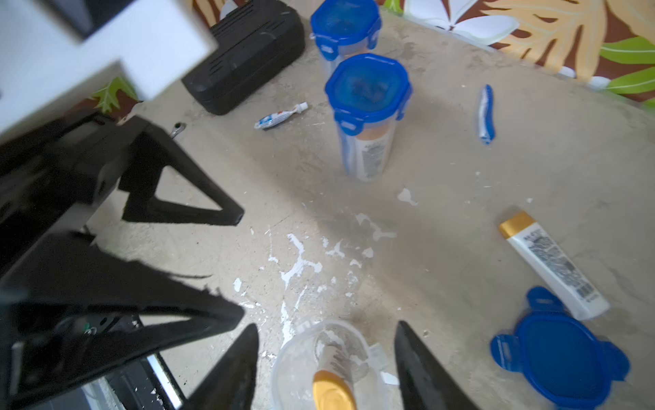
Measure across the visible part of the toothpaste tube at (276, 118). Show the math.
True size ≈ 10.4 cm
Edge pixels: (254, 128), (307, 105)
Size in the image = sqrt((307 - 254)^2 + (128 - 105)^2) = 58 px
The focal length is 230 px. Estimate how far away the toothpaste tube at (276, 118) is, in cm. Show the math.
Distance from the camera = focal length * true size / size in the image = 230 * 10.4 / 58 = 41.2 cm
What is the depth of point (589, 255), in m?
0.286
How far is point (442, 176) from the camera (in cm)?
34.8
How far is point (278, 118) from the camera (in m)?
0.413
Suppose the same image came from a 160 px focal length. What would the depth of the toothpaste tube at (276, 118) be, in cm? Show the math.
Distance from the camera = focal length * true size / size in the image = 160 * 10.4 / 58 = 28.7 cm
